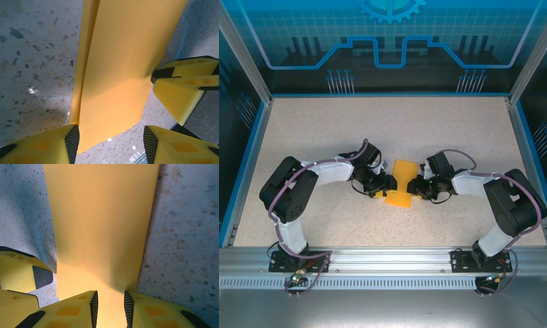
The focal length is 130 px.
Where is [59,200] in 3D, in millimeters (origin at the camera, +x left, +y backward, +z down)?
(42, -110, -39)

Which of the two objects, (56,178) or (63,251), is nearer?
(56,178)

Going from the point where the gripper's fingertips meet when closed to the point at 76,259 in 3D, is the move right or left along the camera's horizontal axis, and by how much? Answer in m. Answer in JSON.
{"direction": "left", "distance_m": 0.031}

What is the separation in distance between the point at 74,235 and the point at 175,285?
0.268 feet

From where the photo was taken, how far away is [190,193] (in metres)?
0.052

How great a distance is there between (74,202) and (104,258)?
4.7cm

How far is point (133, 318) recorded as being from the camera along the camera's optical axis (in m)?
0.067

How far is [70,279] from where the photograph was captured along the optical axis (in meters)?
0.142

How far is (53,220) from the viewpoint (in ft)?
0.421

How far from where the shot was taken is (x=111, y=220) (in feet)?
0.265

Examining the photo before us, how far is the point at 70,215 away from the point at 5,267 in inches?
3.84

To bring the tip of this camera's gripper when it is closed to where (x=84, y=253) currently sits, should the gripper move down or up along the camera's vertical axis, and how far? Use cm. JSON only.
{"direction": "up", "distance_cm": 2.9}

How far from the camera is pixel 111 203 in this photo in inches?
3.01

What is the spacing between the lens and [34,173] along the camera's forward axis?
0.411ft

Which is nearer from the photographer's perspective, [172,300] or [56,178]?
[172,300]

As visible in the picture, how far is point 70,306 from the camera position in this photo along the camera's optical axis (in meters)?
0.069

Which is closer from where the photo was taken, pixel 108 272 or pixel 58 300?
pixel 108 272

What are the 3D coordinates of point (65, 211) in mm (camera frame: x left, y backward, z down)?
(36, -109, -30)

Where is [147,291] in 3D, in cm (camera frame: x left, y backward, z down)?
(-2.3, -8.0, 2.7)

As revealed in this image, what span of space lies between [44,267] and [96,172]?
11.8cm

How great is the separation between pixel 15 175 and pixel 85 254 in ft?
0.456

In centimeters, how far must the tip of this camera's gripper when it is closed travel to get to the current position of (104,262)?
2.5

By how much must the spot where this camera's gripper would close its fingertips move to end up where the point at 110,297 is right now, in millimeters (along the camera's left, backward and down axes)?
(1, -11, 4)

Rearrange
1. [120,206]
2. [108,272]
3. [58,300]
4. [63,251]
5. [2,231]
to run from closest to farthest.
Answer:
[120,206] < [108,272] < [63,251] < [58,300] < [2,231]

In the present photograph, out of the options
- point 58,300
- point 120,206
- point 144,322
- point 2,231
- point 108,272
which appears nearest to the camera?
point 144,322

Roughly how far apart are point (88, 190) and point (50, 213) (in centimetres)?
6.1

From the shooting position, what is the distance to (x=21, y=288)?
0.148m
